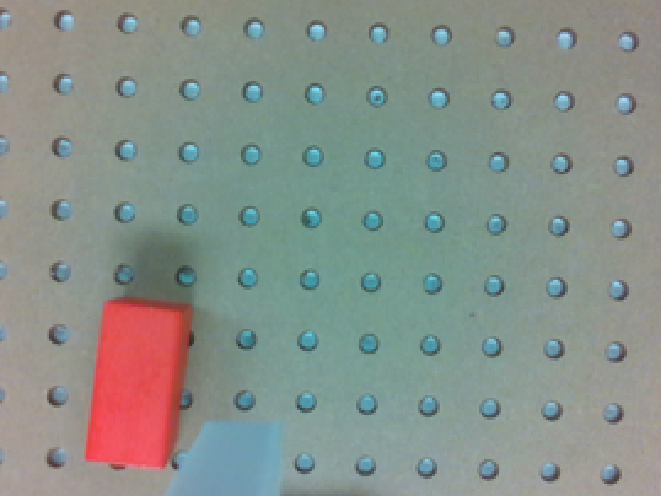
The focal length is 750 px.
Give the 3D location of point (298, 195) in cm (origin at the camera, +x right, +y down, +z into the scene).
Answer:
(-1.3, -2.1, 30.4)

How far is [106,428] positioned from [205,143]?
0.12 meters

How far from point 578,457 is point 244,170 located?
178mm

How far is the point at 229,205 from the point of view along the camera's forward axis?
303mm

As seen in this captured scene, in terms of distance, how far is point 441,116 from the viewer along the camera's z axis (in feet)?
1.00

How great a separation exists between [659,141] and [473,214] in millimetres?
80

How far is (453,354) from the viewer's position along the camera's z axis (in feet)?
1.01

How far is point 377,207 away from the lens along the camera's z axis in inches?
12.00

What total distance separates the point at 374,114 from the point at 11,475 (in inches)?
8.13

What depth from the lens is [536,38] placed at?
0.30m

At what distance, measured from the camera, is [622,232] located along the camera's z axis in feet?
1.01

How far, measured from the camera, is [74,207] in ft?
0.99

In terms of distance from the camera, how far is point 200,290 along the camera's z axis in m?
0.30

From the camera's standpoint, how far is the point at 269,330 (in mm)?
305

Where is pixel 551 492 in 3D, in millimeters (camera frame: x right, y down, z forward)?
(90, 99, 309)

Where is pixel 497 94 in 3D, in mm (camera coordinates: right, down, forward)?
(67, -62, 308)

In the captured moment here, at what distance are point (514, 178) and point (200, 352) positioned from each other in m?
0.14

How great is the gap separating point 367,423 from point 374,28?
16.0cm
